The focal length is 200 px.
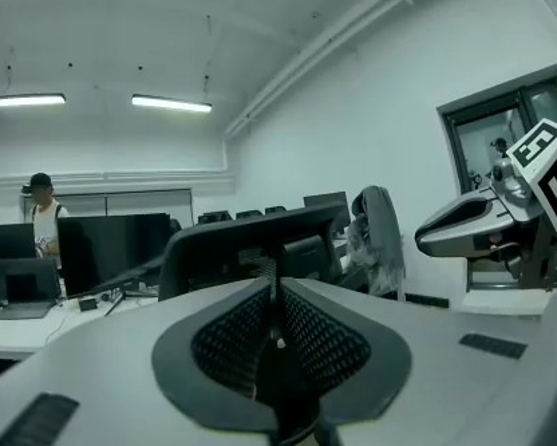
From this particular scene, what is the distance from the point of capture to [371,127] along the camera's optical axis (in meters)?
1.958

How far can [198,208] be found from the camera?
14.540 ft

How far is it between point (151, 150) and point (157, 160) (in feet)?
0.731

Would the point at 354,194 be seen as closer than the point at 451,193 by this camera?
No

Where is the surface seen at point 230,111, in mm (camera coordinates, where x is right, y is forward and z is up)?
(-1052, 3860, 2382)

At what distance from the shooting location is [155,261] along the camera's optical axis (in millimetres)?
1126

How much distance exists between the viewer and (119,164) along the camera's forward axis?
3.148 meters

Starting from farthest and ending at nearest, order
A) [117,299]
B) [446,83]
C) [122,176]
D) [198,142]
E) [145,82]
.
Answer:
[198,142] → [122,176] → [145,82] → [446,83] → [117,299]

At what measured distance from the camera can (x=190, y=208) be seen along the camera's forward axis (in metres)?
4.411

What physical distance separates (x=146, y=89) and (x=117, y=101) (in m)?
0.680

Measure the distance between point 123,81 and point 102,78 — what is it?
36.4 cm

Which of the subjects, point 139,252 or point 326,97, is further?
point 326,97

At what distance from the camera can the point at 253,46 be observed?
2195mm

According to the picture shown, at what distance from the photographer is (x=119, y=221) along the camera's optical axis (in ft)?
2.954

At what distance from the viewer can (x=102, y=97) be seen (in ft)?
7.846

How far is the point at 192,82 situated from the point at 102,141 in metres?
2.109

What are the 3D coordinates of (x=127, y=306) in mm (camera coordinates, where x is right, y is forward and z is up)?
(-776, 922, -473)

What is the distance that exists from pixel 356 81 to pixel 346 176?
46.48 inches

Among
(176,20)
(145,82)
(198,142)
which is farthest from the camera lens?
(198,142)

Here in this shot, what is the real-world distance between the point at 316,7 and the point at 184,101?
2.318 metres

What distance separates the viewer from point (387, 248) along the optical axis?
117.9cm

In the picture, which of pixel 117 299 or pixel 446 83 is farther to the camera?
pixel 446 83

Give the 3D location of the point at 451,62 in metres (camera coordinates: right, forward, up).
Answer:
(1.607, 1.105, 1.341)
